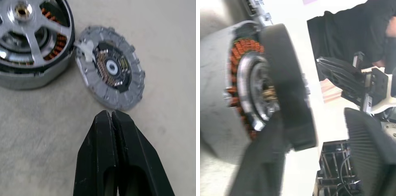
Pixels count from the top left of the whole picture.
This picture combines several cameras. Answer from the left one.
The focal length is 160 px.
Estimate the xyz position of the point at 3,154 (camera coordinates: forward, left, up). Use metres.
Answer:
(0.113, 0.068, -0.041)

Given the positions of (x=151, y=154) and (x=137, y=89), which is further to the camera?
(x=137, y=89)

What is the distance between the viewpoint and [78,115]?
144 mm

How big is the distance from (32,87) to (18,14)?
0.053 meters

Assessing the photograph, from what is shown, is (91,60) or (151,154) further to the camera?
(91,60)

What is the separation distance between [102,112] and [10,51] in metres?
0.076

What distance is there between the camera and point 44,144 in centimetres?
12.5

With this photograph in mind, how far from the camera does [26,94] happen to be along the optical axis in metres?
0.130

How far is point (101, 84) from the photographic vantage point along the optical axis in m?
0.145

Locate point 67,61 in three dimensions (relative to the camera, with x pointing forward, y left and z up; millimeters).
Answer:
(132, 25, 30)

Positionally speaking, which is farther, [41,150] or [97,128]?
[41,150]

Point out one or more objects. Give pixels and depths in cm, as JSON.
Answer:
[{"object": "spoked rotor", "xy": [24, 25], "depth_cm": 11.1}, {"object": "motor housing", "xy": [16, 79], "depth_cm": 11.2}, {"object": "lid", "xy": [111, 69], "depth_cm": 15.7}]

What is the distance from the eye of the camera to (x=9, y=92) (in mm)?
125

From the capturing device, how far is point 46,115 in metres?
0.132

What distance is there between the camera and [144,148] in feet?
0.214

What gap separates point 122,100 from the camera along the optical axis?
0.501 feet

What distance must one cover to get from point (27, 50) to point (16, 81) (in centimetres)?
2.4

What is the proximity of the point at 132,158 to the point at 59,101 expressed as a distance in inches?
3.74
